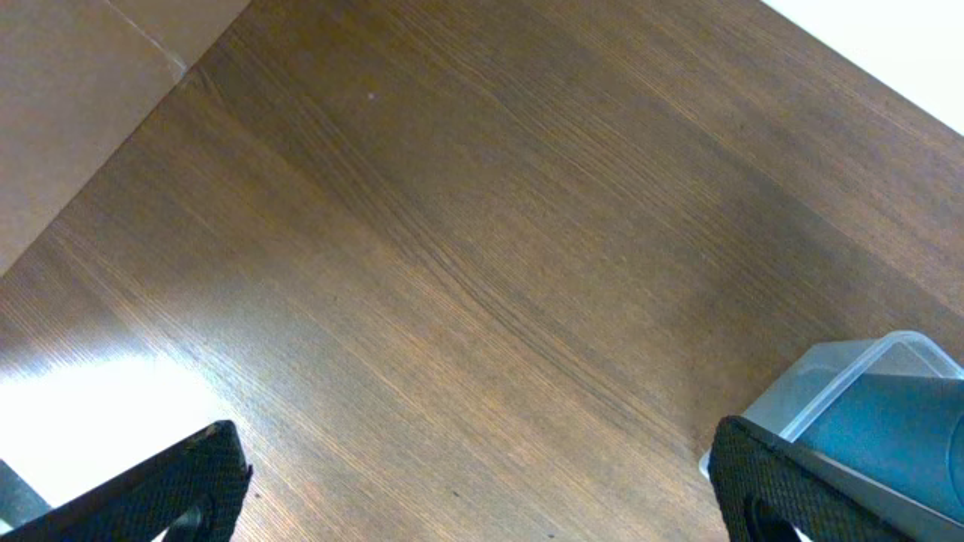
**How far is the fingertip position from the blue cup at (x=904, y=437)? Give it in millimetres.**
About 326 mm

